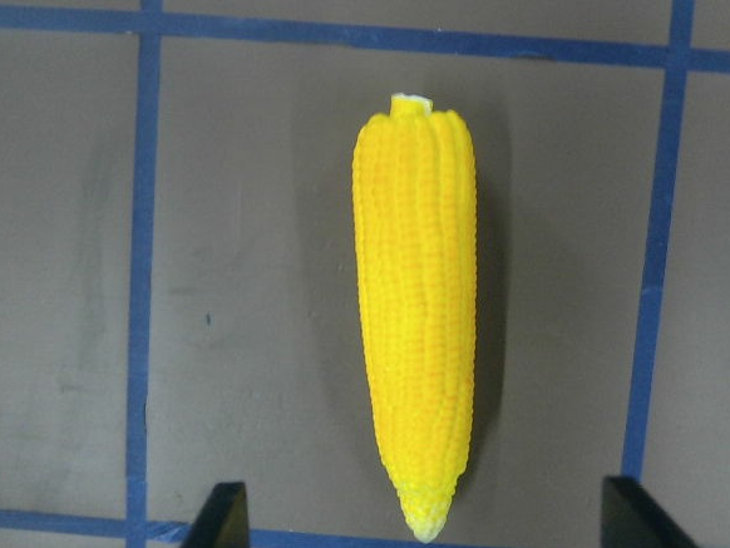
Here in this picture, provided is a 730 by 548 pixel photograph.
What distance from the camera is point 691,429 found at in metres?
0.269

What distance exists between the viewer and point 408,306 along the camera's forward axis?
0.225m

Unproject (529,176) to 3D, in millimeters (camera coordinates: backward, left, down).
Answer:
(-259, -74, -44)

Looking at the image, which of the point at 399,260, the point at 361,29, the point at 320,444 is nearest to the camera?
the point at 399,260

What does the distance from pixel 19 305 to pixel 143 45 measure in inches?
5.26

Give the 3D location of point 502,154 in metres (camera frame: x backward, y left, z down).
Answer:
(-0.259, -0.061, -0.053)

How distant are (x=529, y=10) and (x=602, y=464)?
0.209m

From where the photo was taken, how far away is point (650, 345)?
0.265 m

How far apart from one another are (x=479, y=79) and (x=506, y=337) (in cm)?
11.7

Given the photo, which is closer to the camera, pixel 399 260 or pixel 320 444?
pixel 399 260

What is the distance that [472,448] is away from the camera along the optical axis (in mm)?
275

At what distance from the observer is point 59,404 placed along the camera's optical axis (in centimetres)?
28.1

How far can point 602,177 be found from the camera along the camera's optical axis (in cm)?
25.8

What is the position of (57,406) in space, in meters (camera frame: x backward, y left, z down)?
(-0.281, 0.148, 0.064)

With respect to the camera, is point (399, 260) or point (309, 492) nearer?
point (399, 260)

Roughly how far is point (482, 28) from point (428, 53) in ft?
0.083

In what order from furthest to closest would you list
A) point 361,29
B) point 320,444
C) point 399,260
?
point 320,444
point 361,29
point 399,260

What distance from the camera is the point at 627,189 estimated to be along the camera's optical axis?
25.8 centimetres

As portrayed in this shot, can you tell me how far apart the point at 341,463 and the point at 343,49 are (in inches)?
7.50

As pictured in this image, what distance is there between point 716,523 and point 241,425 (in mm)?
233

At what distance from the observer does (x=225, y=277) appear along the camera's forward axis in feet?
0.888

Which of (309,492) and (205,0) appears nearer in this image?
(205,0)

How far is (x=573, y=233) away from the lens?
0.261 m
